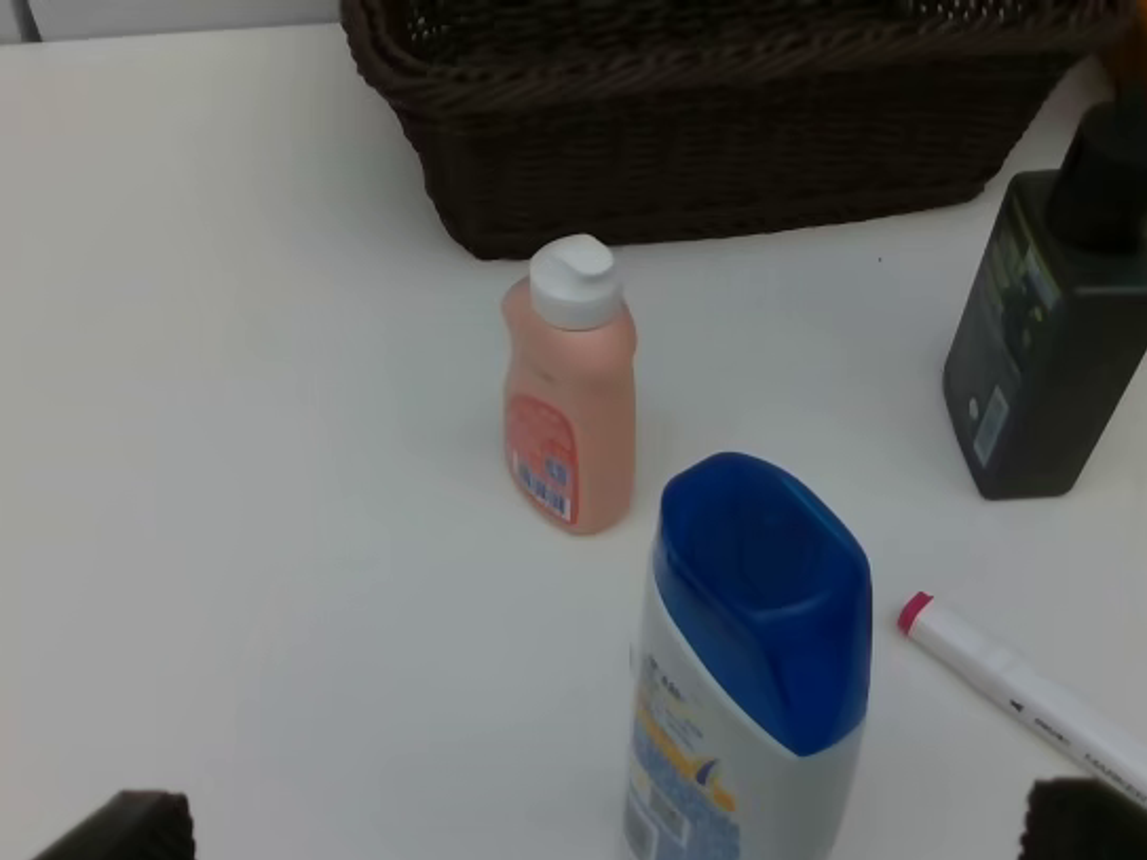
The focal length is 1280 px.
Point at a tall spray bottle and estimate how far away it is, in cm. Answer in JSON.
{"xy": [742, 698], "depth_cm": 26.2}
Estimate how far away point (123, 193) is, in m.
0.554
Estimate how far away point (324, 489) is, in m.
0.468
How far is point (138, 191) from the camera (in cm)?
55.5
